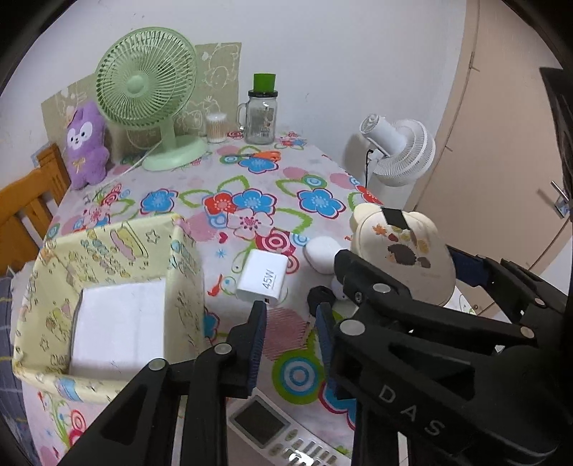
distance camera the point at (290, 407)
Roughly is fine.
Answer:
Roughly 17 centimetres
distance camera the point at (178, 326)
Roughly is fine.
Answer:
Roughly 12 centimetres
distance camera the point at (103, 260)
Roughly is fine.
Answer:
Roughly 18 centimetres
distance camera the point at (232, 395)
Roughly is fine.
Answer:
Roughly 6 centimetres
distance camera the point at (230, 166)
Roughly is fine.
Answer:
Roughly 42 centimetres
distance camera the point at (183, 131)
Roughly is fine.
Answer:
Roughly 51 centimetres
